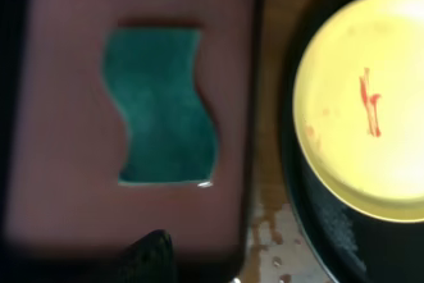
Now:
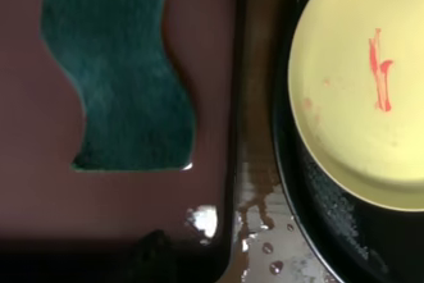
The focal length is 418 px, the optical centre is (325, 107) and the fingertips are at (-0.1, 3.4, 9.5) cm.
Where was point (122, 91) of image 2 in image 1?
[161, 117]
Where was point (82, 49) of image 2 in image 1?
[132, 83]
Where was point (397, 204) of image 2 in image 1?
[391, 216]
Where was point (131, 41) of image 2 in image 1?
[169, 78]
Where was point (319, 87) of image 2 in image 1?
[320, 117]
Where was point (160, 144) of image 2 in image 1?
[189, 160]
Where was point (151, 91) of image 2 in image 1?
[183, 117]
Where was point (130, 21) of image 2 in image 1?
[169, 62]
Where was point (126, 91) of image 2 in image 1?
[163, 117]
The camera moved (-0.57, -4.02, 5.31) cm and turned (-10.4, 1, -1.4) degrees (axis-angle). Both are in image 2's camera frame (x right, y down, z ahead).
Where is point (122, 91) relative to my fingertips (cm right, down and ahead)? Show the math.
In image 1: (161, 117)
Lens distortion: small
Corrected for the turn = (161, 117) rotated by (10.4, -1, 1.4) degrees = (151, 36)
Shift in y = 36 - 91 = -55 px
Pixels from centre = 36 - 107 = -71 px
Depth = (focal length * move down - pixels from centre * move ahead) / shift = (418 * (-4.02) - (-71) * 5.31) / (-55) = (-1680.36 - (-377.01)) / (-55) = -1303.35 / (-55) = 23.7 cm
Right of the camera = (x - centre x) * depth / focal length = (122 - 325) * 23.7 / 418 = -11.5 cm
Down from the camera = (y - centre y) * depth / focal length = (91 - 107) * 23.7 / 418 = -0.9 cm
From the fingertips = (right, down, depth) - fingertips = (-11.5, -0.9, 23.7) - (-0.1, 3.4, 9.5) = (-11.4, -4.3, 14.2) cm
Between the fingers? no
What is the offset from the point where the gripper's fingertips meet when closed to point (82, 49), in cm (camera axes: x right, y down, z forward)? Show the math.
In image 1: (132, 83)
Lens distortion: small
Corrected for the turn = (132, 83) rotated by (10.4, -1, 1.4) degrees = (119, 0)
Shift in y = 0 - 49 = -49 px
Pixels from centre = 0 - 107 = -107 px
Depth = (focal length * move down - pixels from centre * move ahead) / shift = (418 * (-4.02) - (-107) * 5.31) / (-49) = (-1680.36 - (-568.17)) / (-49) = -1112.19 / (-49) = 22.7 cm
Right of the camera = (x - centre x) * depth / focal length = (82 - 325) * 22.7 / 418 = -13.2 cm
Down from the camera = (y - centre y) * depth / focal length = (49 - 107) * 22.7 / 418 = -3.1 cm
From the fingertips = (right, down, depth) - fingertips = (-13.2, -3.1, 22.7) - (-0.1, 3.4, 9.5) = (-13.1, -6.5, 13.2) cm
Between the fingers? no
